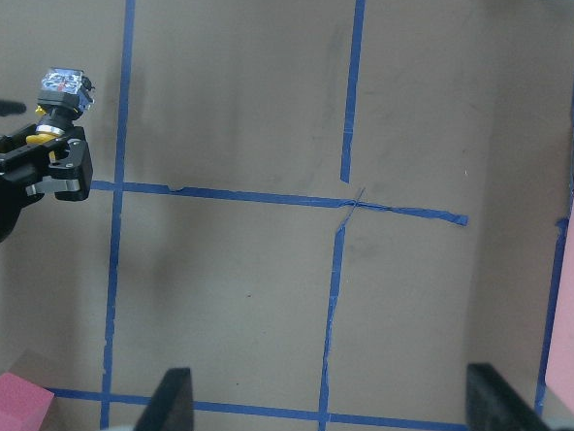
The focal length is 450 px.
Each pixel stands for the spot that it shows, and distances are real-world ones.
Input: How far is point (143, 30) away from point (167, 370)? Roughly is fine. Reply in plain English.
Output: Roughly 37cm in a straight line.
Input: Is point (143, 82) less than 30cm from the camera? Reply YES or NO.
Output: NO.
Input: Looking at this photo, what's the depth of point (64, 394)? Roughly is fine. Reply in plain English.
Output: Around 51cm.
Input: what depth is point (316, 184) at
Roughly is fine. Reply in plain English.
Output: Roughly 48cm.
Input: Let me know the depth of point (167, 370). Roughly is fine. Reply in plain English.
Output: About 50cm.
